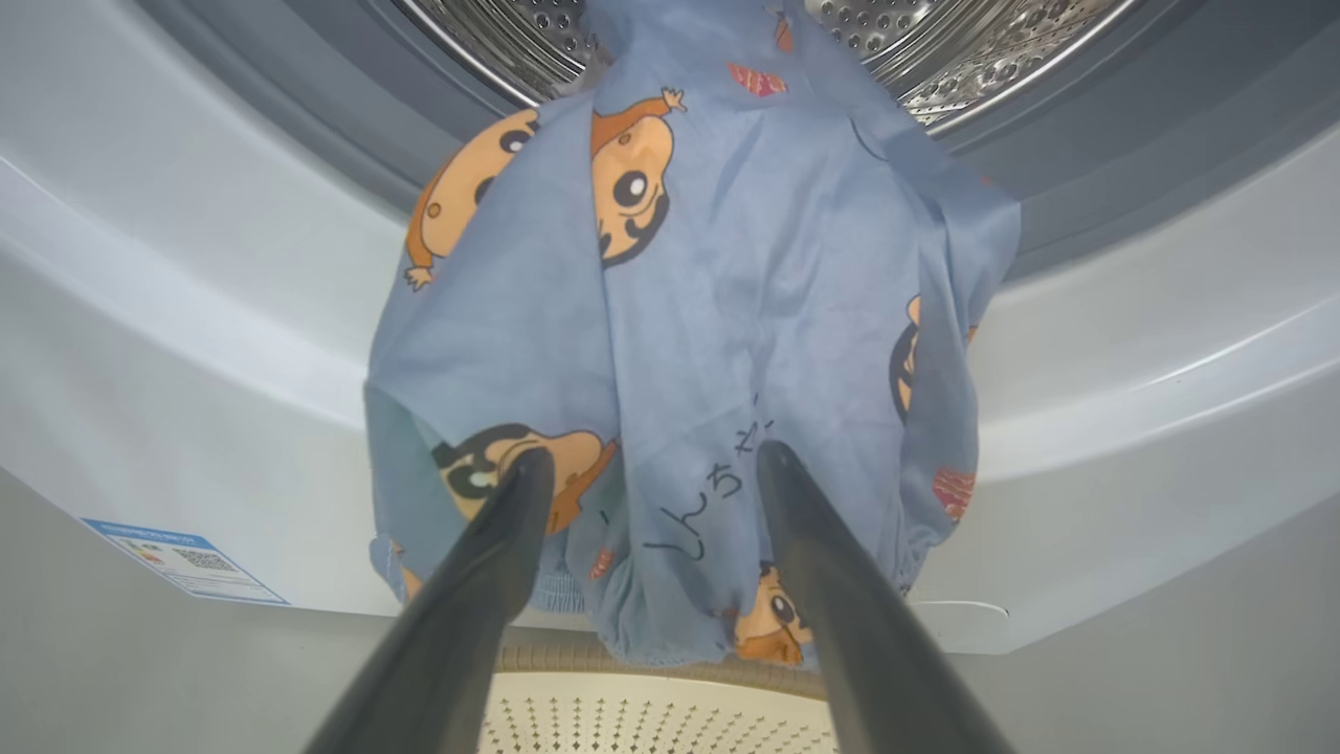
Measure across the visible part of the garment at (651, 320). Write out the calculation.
Real span: about 14.8 cm
Edges: (396, 275), (968, 377)
Apparent span = sqrt((968 - 396)^2 + (377 - 275)^2) = 581 px
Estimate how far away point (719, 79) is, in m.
0.125
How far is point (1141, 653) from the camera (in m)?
0.391
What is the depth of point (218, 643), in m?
0.314
